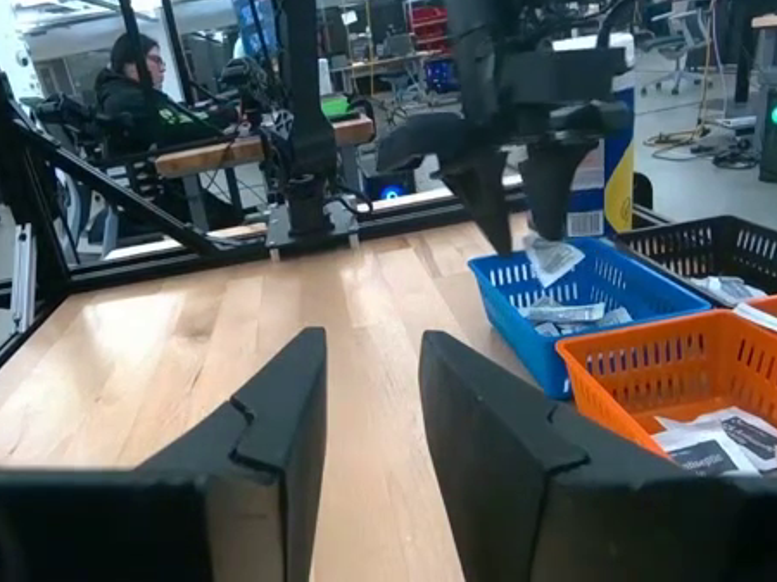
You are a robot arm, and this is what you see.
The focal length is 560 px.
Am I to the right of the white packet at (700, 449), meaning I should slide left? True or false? False.
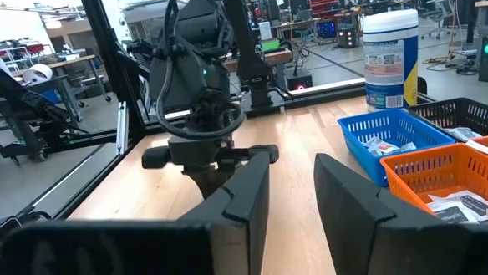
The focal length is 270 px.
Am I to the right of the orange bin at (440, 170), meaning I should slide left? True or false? False.
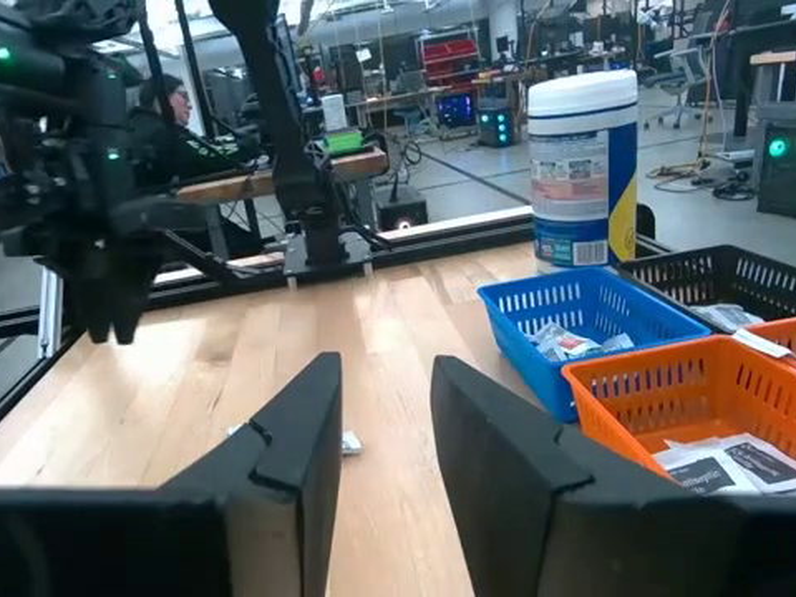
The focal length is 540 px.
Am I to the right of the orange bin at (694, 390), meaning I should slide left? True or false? False.
